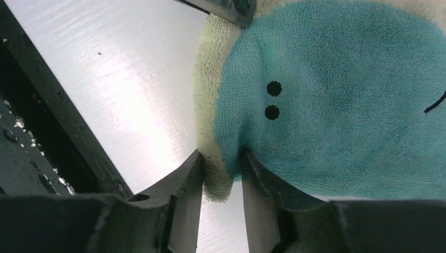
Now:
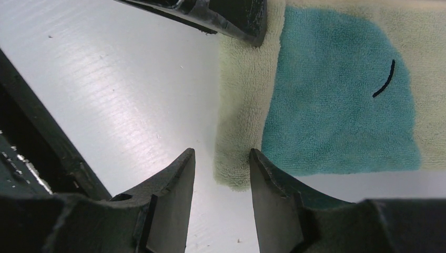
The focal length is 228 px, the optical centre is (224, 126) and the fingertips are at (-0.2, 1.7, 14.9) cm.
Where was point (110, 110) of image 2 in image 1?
[156, 134]
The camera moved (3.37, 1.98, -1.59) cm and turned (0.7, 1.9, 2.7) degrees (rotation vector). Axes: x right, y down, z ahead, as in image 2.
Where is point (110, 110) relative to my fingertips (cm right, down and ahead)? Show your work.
Same point in image 1: (156, 134)
Lens distortion: small
Without the rotation = (156, 134) rotated by (-0.7, -1.9, -2.7) degrees = (148, 140)
Shift in x = 148 - 110 = 38 px
Pixels from centre = 148 - 224 = -76 px
Depth = (focal length × move right - pixels from centre × move ahead) / shift = (228 × 3.37 - (-76) × (-1.59)) / 38 = (768.36 - 120.84) / 38 = 647.52 / 38 = 17.0 cm
Right of the camera = (x - centre x) × depth / focal length = (110 - 224) × 17.0 / 228 = -8.5 cm
Down from the camera = (y - centre y) × depth / focal length = (110 - 126) × 17.0 / 228 = -1.2 cm
Offset = (right, down, depth) - fingertips = (-8.5, -1.2, 17.0) - (-0.2, 1.7, 14.9) = (-8.3, -2.9, 2.1) cm
If I closed now, would that point be between the fingertips? no
